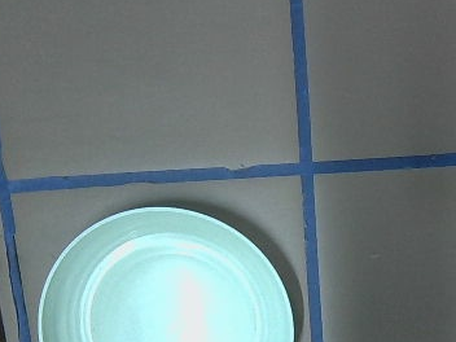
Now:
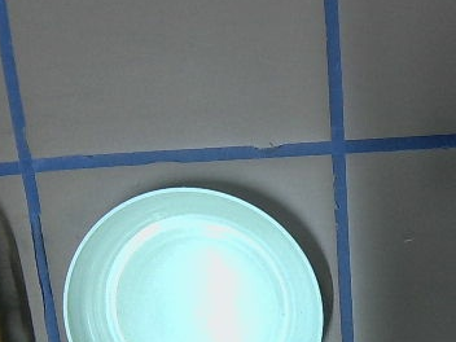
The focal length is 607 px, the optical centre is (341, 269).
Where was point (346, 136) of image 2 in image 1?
[314, 158]
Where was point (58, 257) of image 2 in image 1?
[33, 276]
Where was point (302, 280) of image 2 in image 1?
[273, 295]
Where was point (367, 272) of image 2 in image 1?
[335, 287]
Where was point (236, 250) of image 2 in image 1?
[209, 267]
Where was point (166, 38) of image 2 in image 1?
[140, 64]
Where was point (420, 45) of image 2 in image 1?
[383, 73]
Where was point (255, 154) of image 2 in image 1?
[227, 175]
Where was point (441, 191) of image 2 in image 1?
[404, 209]
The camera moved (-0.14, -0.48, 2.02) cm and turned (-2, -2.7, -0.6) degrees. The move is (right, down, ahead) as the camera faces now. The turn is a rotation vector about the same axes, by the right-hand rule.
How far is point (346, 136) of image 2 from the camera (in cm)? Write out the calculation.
In image 1: (314, 158)
Lens distortion: small
Without the rotation = (314, 158) rotated by (2, 2.7, 0.6) degrees = (344, 136)
Parallax in x = 344 - 346 = -2 px, too small to triangulate
Estimated depth ≈ 44.7 cm
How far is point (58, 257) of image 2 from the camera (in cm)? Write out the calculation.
In image 1: (33, 276)
Lens distortion: small
Without the rotation = (33, 276) rotated by (2, 2.7, 0.6) degrees = (68, 252)
Parallax in x = 68 - 58 = 10 px
Pixels from centre = 68 - 341 = -273 px
Depth = (focal length · move right - pixels from centre · move ahead) / parallax = (607 · (-0.14) - (-273) · 2.02) / 10 = (-84.98 - (-551.46)) / 10 = 466.48 / 10 = 46.6 cm
